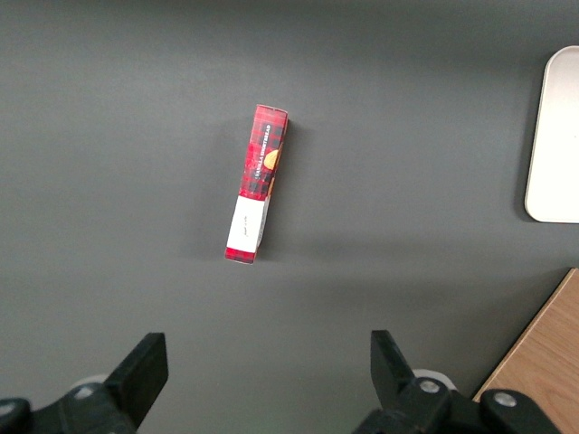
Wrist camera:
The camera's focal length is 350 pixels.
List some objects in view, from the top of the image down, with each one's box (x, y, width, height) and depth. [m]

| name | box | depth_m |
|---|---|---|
| white tray | [526, 46, 53, 177] | 0.558 |
| red plaid box | [225, 105, 63, 159] | 0.452 |

